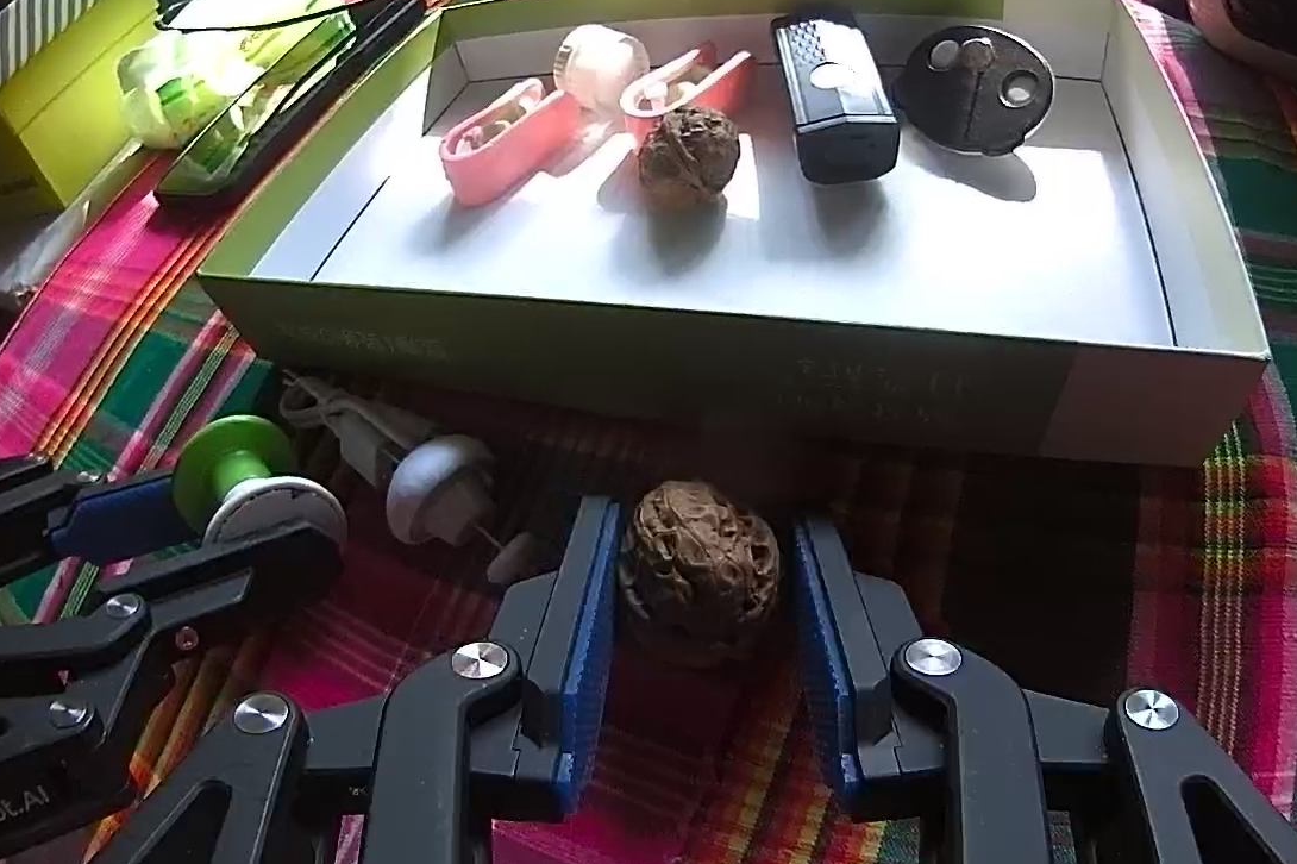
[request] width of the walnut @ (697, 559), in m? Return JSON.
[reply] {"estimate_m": 0.025}
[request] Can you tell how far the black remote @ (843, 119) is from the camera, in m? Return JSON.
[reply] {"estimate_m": 0.175}
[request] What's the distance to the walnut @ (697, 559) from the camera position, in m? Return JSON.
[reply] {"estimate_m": 0.103}
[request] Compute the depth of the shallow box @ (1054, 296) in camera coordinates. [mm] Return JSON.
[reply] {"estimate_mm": 155}
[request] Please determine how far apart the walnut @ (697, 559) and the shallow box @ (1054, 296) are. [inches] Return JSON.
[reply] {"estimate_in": 4.2}
